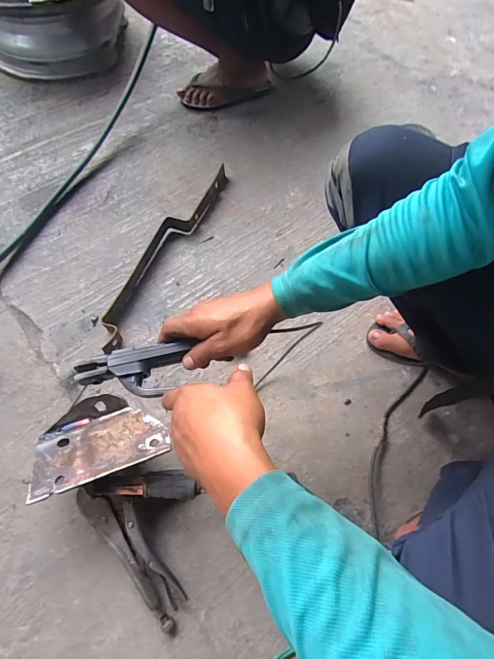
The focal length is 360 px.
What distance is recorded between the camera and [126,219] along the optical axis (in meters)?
0.774

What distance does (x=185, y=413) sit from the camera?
302mm

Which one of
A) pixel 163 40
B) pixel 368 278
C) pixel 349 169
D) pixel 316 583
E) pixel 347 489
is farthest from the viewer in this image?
pixel 163 40

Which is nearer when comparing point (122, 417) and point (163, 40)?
point (122, 417)

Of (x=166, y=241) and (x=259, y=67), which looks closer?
(x=166, y=241)

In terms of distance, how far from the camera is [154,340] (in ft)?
2.182

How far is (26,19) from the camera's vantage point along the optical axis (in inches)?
33.87

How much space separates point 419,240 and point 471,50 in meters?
1.242

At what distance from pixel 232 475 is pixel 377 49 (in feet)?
4.478

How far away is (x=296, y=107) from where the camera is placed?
956 mm

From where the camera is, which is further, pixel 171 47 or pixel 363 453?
pixel 171 47

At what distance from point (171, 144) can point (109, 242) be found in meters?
0.320

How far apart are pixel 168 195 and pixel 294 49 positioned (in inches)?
19.34

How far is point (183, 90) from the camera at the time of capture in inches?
36.87

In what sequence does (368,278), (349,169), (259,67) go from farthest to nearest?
(259,67)
(349,169)
(368,278)

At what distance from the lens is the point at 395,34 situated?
116.0 centimetres

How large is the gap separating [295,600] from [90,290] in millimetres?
640

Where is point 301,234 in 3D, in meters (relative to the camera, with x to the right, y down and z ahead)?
(0.119, -0.206, 0.782)

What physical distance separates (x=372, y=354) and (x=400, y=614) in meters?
0.510

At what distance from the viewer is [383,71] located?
1.060 meters

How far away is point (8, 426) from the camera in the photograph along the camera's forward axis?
0.588 m

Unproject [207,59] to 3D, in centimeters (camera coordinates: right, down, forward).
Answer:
(-11.0, -75.9, 101.2)

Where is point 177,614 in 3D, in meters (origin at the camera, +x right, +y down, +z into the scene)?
(-0.093, 0.381, 0.481)
